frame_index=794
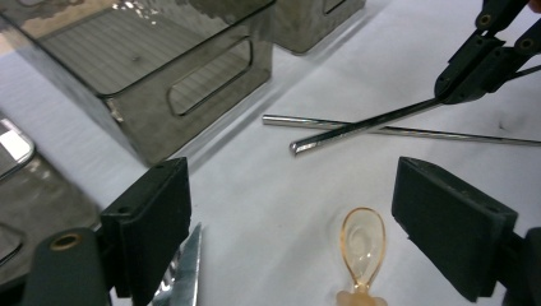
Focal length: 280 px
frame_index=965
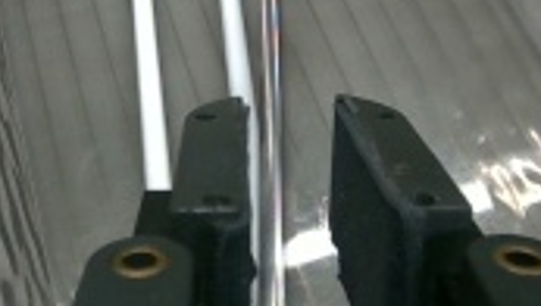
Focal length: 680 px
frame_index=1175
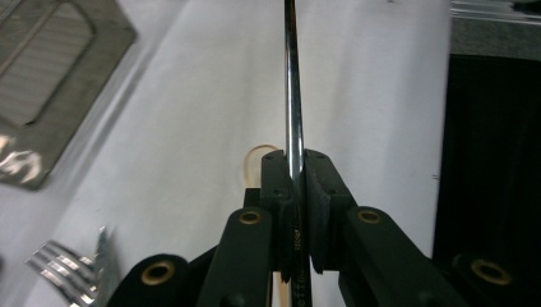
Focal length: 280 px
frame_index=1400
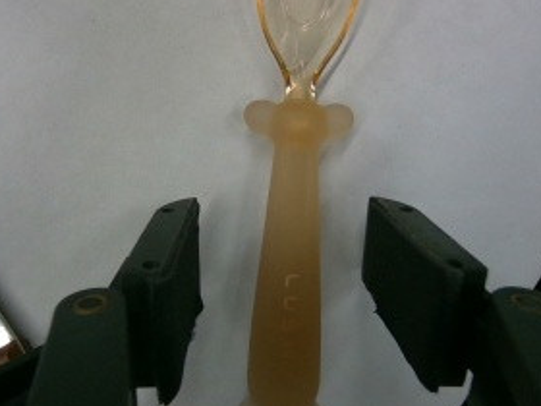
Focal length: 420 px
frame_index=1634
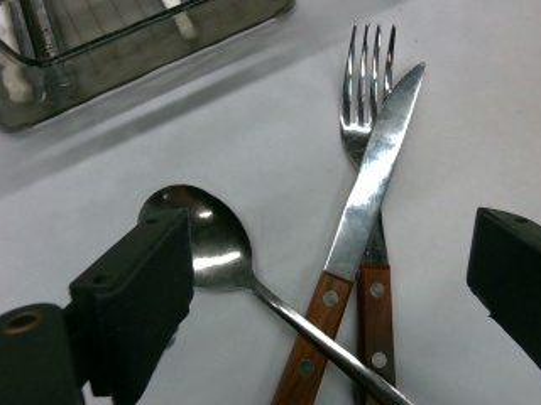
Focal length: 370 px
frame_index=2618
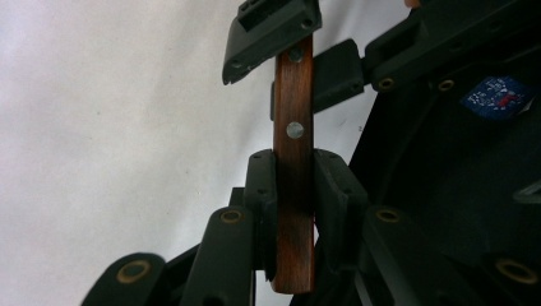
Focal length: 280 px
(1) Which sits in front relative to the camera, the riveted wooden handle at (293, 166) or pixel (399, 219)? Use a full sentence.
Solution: Between the riveted wooden handle at (293, 166) and pixel (399, 219), the one that comes first in depth is pixel (399, 219).
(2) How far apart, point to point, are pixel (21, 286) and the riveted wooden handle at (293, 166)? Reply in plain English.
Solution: Straight-line distance, pixel (21, 286) to the riveted wooden handle at (293, 166): 0.169 meters.
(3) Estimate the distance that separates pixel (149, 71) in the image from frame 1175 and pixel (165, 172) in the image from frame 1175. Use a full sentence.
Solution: The segment joining pixel (149, 71) in the image from frame 1175 and pixel (165, 172) in the image from frame 1175 has a length of 0.090 meters.
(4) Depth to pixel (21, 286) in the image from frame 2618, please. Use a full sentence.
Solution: From where the picture was taken, pixel (21, 286) in the image from frame 2618 is about 0.149 meters away.
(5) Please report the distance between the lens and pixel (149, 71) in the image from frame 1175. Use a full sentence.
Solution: Pixel (149, 71) in the image from frame 1175 is at a depth of 0.219 meters.
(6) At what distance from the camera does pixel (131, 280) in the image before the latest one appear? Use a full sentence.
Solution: Pixel (131, 280) in the image before the latest one sits 0.069 meters from the camera.
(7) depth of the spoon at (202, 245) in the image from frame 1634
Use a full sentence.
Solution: The depth at the spoon at (202, 245) in the image from frame 1634 is 0.152 meters.
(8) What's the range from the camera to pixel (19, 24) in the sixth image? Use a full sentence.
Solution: The distance between the camera and pixel (19, 24) in the sixth image comes out to 0.140 meters.
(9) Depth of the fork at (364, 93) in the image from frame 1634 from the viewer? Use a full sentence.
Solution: Relative to the camera, the fork at (364, 93) in the image from frame 1634 sits at a depth of 0.170 meters.
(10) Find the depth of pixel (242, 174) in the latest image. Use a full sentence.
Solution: Pixel (242, 174) in the latest image is at a depth of 0.162 meters.
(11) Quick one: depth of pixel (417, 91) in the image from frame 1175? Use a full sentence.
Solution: The estimated depth of pixel (417, 91) in the image from frame 1175 from the camera is 0.186 meters.
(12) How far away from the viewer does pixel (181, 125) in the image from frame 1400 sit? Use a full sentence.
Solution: Pixel (181, 125) in the image from frame 1400 has a depth from the camera of 0.114 meters.
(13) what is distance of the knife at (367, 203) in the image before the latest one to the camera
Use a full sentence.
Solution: As far as I can tell, the knife at (367, 203) in the image before the latest one is 0.156 meters from the camera.
